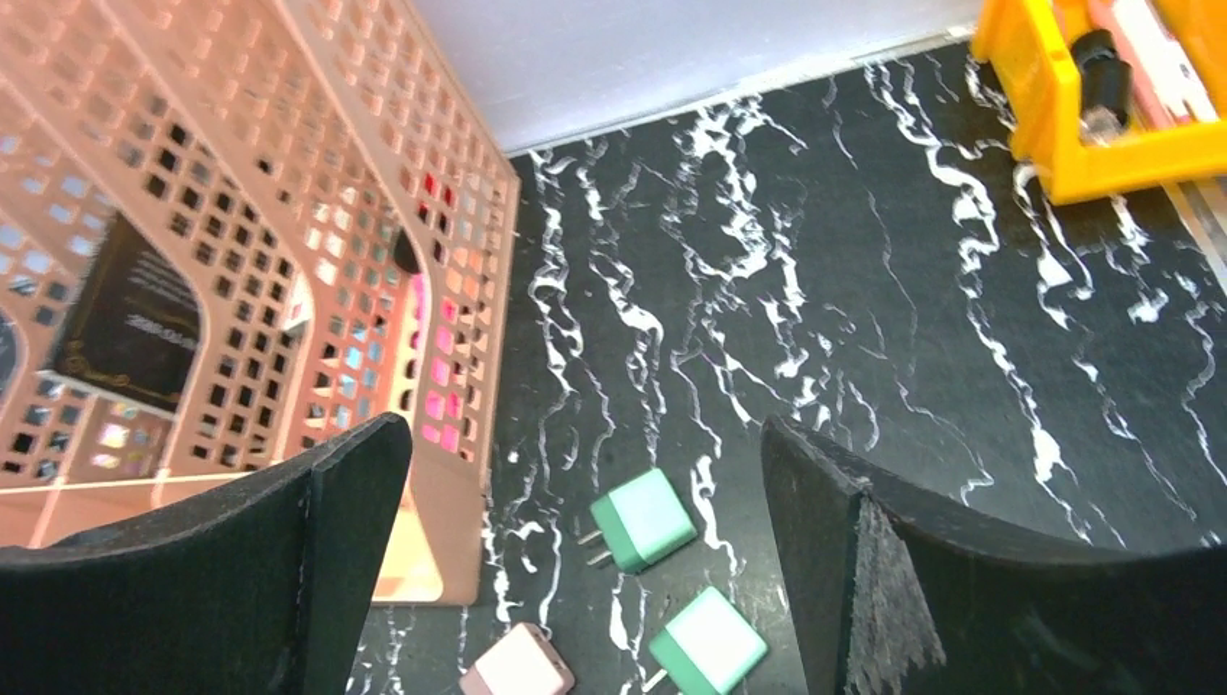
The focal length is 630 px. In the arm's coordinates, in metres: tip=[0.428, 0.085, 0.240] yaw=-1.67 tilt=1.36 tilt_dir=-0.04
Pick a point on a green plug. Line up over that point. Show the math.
Green plug: pixel (641, 517)
Spot straight below the gripper: (717, 567)
Offset right in the picture ≈ -0.035 m
Offset up in the picture ≈ 0.024 m
Picture right, in the arm's axes = (cos(yaw), sin(yaw)) = (cos(-1.67), sin(-1.67)) = (-0.099, -0.995)
Picture up, in the arm's axes = (-sin(yaw), cos(yaw)) = (0.995, -0.099)
Move = offset right * picture right + offset up * picture up = -0.035 * (-0.099, -0.995) + 0.024 * (0.995, -0.099) = (0.027, 0.032) m
Goal = tip + move = (0.428, 0.085) + (0.027, 0.032) = (0.455, 0.117) m
Length of the move = sqrt(0.027^2 + 0.032^2) = 0.042 m
Lined up to begin with (within 0.02 m)? 0.042 >= 0.02, so no
